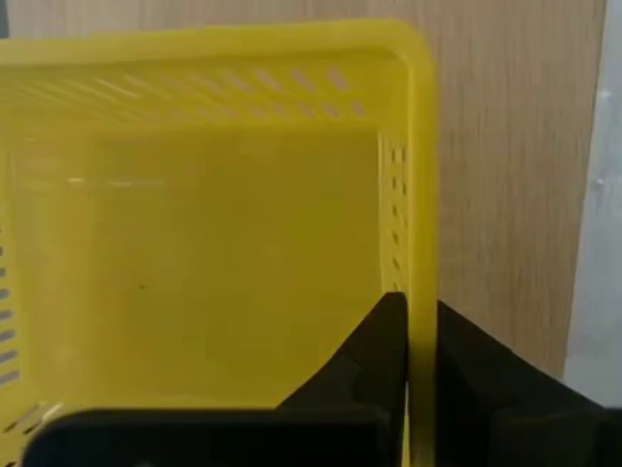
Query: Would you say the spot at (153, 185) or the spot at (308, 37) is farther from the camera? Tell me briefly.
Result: Probably the spot at (153, 185).
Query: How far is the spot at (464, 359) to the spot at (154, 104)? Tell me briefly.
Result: About 0.121 metres, straight-line.
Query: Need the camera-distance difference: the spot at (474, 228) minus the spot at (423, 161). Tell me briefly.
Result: 0.047 metres more distance.
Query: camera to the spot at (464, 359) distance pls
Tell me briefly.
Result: Somewhere near 0.069 metres.
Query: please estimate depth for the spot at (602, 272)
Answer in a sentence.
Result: The depth is 0.241 metres.
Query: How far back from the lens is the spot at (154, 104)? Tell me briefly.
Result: Roughly 0.148 metres.
